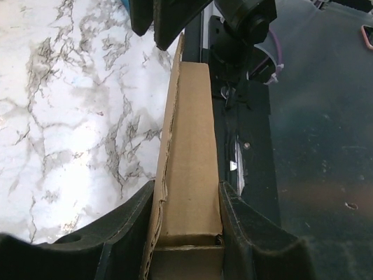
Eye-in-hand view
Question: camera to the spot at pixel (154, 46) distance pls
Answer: ~48.0 centimeters.

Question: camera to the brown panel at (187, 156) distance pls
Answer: ~14.6 centimeters.

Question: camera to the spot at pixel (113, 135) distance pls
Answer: ~38.2 centimeters.

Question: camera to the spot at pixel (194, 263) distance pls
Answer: ~11.4 centimeters.

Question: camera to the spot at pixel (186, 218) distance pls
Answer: ~11.6 centimeters.

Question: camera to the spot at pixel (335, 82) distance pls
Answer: ~55.9 centimeters.

